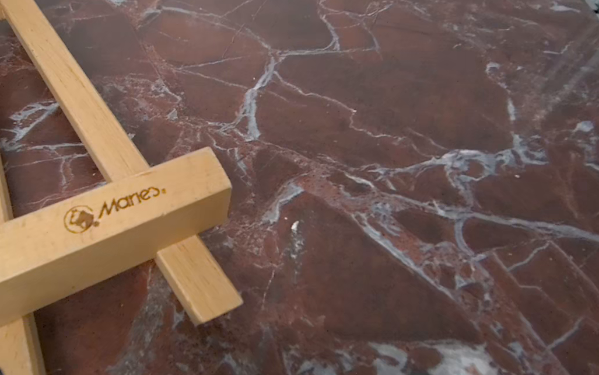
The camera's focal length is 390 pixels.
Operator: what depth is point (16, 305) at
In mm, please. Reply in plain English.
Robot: Looking through the camera, point (16, 305) is about 123 millimeters away.
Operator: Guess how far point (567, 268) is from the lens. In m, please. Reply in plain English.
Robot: Point (567, 268) has a depth from the camera of 0.231 meters.
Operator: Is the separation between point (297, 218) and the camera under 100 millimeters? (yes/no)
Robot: No
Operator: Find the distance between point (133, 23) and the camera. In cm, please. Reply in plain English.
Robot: The camera sees point (133, 23) at a depth of 26.6 centimeters.
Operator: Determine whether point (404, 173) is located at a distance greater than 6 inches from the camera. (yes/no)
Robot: Yes
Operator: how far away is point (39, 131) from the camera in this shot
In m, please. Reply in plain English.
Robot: The distance from the camera to point (39, 131) is 0.196 meters.
